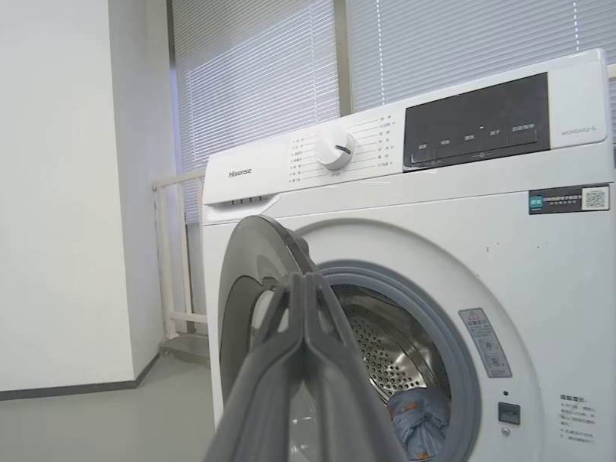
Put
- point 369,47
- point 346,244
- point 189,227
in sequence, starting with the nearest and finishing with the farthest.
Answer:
1. point 346,244
2. point 369,47
3. point 189,227

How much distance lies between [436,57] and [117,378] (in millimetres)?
1852

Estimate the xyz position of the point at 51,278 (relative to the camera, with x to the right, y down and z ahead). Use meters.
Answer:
(-1.050, 0.198, 1.478)

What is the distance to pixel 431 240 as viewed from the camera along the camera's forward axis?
435 mm

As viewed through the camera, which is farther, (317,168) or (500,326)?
(317,168)

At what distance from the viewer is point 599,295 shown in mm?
342

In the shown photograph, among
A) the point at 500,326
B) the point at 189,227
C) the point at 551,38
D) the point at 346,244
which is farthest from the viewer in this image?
the point at 189,227

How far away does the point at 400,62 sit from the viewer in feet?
4.111

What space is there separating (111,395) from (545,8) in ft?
7.061

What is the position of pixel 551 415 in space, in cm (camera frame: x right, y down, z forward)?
(24.0, 18.2, 37.4)

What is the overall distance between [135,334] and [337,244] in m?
1.530

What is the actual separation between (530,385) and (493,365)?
3.8 cm

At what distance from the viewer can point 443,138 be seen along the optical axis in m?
0.427

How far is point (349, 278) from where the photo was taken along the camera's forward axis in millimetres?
512

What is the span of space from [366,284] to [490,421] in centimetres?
20.0

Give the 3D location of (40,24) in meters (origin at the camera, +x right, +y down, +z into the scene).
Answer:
(-1.050, -0.811, 1.371)

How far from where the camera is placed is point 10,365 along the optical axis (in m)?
1.435

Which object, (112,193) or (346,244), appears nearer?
(346,244)

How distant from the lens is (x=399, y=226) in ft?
1.496

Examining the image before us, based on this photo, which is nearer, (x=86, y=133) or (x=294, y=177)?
(x=294, y=177)

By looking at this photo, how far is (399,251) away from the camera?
47.1 cm

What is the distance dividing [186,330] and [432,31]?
1.723 m

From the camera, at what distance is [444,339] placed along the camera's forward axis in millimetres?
431
